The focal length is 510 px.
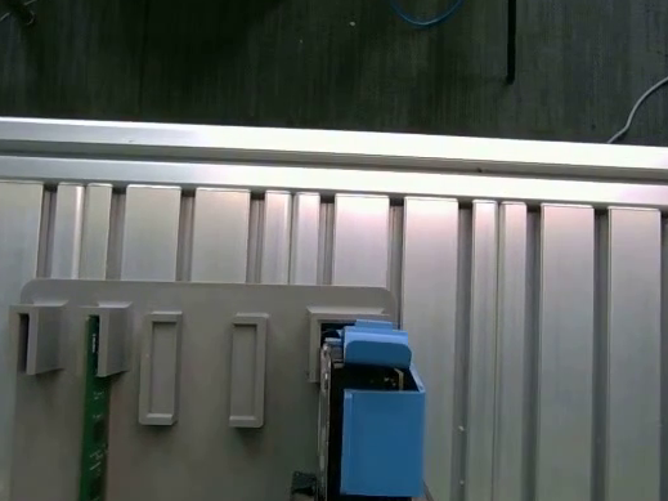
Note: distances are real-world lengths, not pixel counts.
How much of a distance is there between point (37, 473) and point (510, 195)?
0.304 metres

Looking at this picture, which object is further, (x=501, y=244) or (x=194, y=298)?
(x=501, y=244)

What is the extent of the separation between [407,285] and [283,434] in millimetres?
107

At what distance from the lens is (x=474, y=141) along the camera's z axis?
0.300 metres

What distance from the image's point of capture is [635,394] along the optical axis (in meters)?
0.287

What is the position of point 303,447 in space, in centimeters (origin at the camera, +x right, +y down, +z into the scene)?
(-1.7, 10.6, 26.9)

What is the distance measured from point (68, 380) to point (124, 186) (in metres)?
0.112

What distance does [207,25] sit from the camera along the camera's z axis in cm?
116.6

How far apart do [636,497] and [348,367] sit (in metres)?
0.250

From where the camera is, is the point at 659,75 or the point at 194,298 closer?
the point at 194,298

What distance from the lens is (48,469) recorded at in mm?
264

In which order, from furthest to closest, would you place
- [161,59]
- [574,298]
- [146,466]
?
[161,59]
[574,298]
[146,466]

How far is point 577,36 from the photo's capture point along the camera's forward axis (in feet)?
3.968

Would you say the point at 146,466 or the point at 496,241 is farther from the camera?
the point at 496,241

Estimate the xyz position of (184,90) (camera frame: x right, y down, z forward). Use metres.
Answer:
(-0.333, -0.355, 1.146)

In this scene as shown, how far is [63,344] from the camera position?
0.882 ft

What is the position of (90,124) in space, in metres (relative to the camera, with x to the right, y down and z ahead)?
(-0.140, -0.073, 0.293)

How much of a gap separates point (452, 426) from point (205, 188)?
0.639ft

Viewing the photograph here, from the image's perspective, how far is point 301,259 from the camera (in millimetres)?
288

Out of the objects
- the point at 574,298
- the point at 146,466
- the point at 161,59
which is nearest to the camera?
the point at 146,466

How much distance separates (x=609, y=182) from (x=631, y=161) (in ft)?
0.052

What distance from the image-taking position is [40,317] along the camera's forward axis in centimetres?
25.2

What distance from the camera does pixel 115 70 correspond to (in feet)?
3.764
